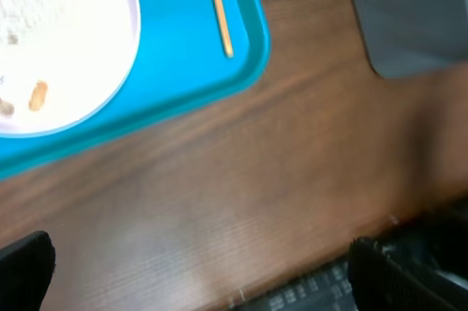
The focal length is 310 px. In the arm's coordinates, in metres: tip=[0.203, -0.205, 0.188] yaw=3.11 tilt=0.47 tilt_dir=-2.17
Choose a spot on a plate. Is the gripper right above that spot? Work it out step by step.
Plate: at (21, 34)
Where the gripper would land: (144, 164)
Offset right in the image ≈ -0.097 m
Offset up in the image ≈ 0.108 m
Image right, in the arm's axes = (cos(yaw), sin(yaw)) = (cos(3.11), sin(3.11)) = (-1.000, 0.032)
Image up, in the arm's axes = (-sin(yaw), cos(yaw)) = (-0.032, -1.000)
Move = offset right × image right + offset up × image up = -0.097 × (-1.000, 0.032) + 0.108 × (-0.032, -1.000) = (0.094, -0.111) m
Goal = tip + move = (0.203, -0.205) + (0.094, -0.111) = (0.297, -0.316) m
Distance to move = √(0.094² + (-0.111)²) = 0.145 m
Lined up (within 0.02 m)? 0.145 ≥ 0.02, so no
